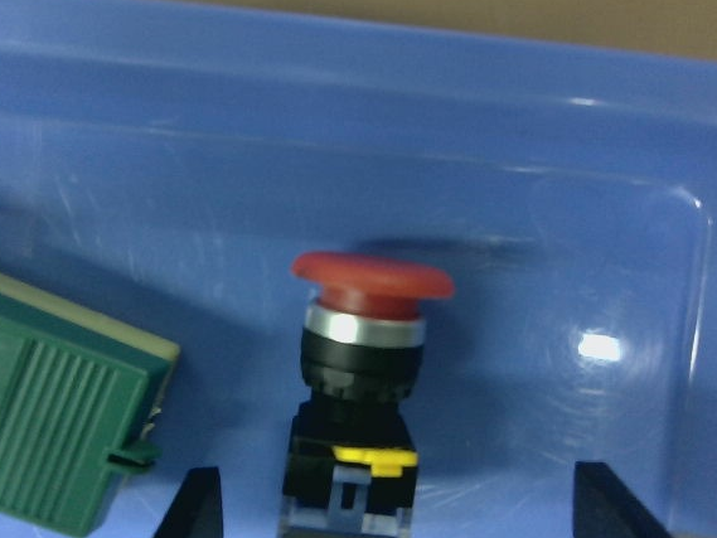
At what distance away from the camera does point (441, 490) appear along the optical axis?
0.166 metres

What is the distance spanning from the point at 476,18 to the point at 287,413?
0.391 ft

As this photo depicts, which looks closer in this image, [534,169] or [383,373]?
[383,373]

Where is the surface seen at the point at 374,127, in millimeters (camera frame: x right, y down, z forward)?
(4, -36, 148)

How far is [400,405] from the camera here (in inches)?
6.43

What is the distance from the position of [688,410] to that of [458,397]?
67 millimetres

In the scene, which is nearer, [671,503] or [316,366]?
[316,366]

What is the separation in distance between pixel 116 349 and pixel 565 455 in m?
0.125

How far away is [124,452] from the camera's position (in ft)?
0.424

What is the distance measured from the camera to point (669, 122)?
13.8cm

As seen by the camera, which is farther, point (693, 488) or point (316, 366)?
point (693, 488)

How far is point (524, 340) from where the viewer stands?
6.46 inches

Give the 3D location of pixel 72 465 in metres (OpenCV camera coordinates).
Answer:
(-0.064, 0.044, 0.128)

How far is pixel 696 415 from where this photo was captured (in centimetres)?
16.7

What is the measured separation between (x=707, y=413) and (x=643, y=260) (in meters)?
0.047

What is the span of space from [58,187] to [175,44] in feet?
0.174

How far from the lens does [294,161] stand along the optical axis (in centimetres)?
15.5

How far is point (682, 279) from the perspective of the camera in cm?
16.6

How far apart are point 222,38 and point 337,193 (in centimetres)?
4.9

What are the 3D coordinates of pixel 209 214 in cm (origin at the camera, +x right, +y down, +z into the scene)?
(-3.9, -1.4, 15.4)

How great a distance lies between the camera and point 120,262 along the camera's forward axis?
154 mm
